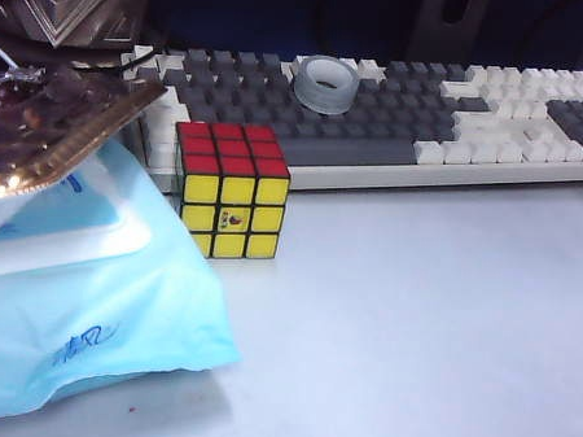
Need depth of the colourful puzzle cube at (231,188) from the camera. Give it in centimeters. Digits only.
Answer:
30.3
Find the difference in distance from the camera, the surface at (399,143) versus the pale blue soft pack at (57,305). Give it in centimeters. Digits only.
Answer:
18.3
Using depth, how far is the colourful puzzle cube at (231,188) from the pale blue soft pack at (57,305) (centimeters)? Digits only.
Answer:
10.3
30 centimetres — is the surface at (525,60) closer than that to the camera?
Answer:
no
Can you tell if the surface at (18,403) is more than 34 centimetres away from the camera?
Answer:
no
